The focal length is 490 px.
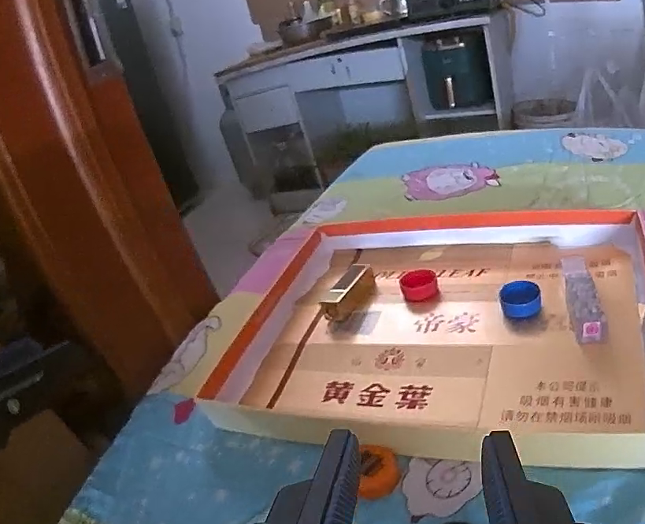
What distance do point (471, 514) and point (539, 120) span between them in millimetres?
1850

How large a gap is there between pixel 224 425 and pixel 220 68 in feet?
8.87

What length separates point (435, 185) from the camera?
0.57 meters

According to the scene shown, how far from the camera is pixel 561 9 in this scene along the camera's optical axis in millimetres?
1701

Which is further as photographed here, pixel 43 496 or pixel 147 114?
pixel 147 114

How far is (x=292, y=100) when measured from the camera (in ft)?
6.61

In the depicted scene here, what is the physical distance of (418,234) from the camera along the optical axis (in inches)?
17.46

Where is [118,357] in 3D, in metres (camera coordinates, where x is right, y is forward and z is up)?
(-0.184, 0.401, -0.078)

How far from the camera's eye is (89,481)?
0.33 meters

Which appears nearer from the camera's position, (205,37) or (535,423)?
(535,423)

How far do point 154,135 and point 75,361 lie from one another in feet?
9.56

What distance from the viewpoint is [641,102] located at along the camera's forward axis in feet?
4.41

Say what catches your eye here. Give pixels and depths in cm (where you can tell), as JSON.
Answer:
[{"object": "clear packet", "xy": [585, 299]}, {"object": "red cap", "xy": [418, 284], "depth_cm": 39.4}, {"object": "blue cap", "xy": [520, 299], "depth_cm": 33.2}, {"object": "orange lid", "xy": [376, 469], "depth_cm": 25.2}, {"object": "gold box", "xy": [347, 290], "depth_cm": 39.2}]

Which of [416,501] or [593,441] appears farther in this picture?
[416,501]

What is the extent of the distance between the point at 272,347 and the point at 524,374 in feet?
0.67

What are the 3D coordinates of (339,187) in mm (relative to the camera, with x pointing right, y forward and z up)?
(21, 666, 102)

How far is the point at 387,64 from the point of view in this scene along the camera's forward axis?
1.75m

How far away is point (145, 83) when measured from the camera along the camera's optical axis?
2660 millimetres
